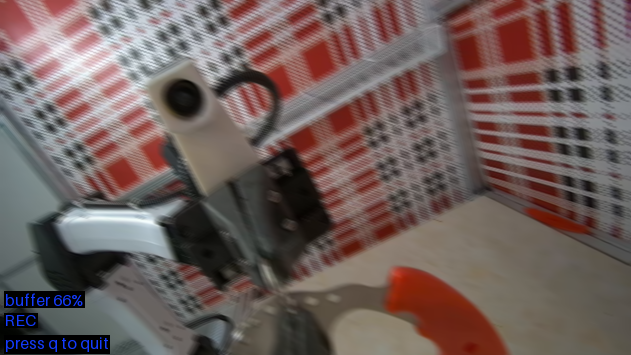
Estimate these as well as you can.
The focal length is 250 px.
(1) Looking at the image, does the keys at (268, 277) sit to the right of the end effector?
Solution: no
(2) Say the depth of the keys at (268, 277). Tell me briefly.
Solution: 104 mm, roughly.
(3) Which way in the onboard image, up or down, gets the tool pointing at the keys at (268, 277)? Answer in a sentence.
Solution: Head up to aim at the keys at (268, 277).
